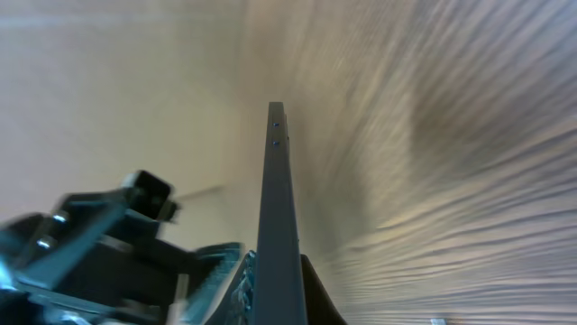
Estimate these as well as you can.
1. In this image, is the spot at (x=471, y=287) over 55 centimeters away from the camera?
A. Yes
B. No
B
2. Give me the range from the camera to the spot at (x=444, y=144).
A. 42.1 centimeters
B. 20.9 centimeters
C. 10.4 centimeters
B
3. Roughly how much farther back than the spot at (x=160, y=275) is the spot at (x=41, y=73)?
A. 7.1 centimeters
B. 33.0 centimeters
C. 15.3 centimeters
C
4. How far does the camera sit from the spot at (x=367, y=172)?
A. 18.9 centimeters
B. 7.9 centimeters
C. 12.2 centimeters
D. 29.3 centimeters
D
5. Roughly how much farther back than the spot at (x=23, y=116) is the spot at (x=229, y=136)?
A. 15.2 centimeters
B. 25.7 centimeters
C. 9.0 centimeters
B
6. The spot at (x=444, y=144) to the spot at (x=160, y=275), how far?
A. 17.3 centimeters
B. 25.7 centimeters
B
